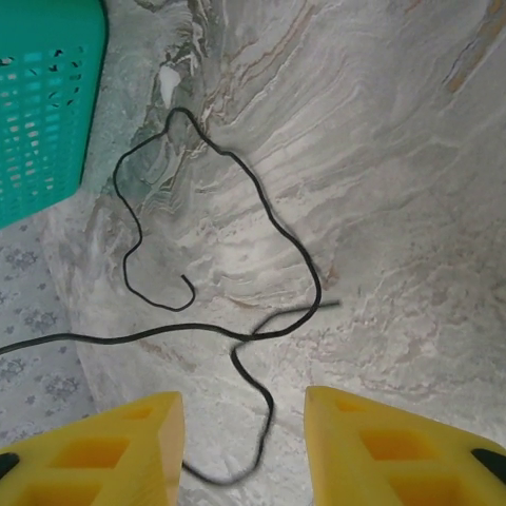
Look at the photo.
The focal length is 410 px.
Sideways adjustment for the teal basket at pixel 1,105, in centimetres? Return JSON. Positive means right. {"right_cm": -13.5}
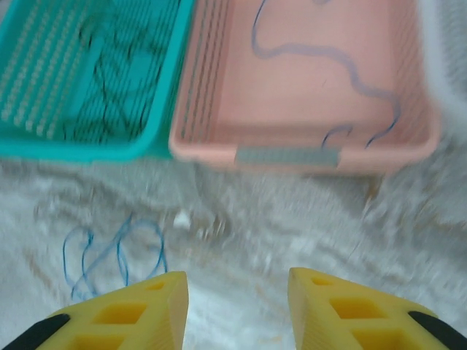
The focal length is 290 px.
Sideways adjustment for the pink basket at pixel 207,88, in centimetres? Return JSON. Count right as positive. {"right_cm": -3.0}
